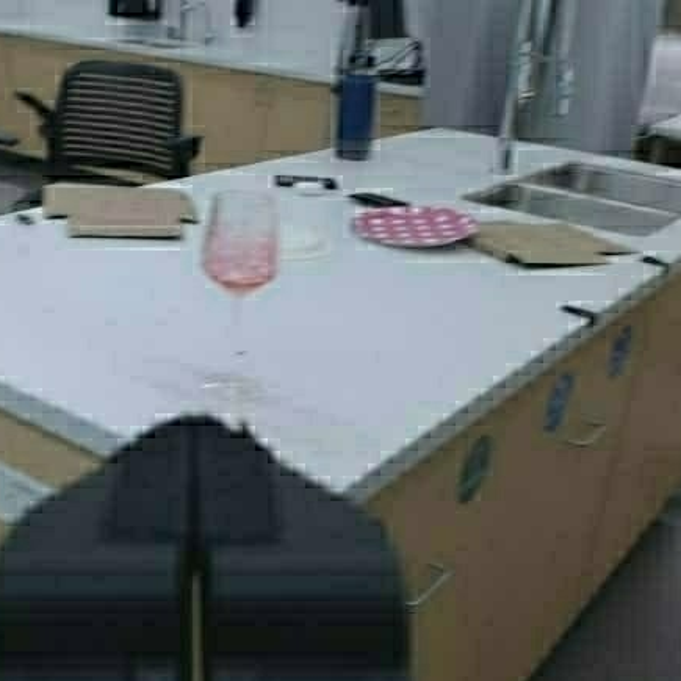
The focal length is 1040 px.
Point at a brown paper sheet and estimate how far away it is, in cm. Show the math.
Pixel: (119, 208)
Endpoints: (44, 209), (189, 211)
Size in the image = √((189 − 44)² + (211 − 209)²) = 145 px
Actual size ≈ 24.2 cm
Depth = focal length × actual size / size in the image = 1040 × 24.2 / 145 = 173.6 cm
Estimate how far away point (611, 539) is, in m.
2.135
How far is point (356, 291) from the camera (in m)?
1.448
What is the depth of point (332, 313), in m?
1.358
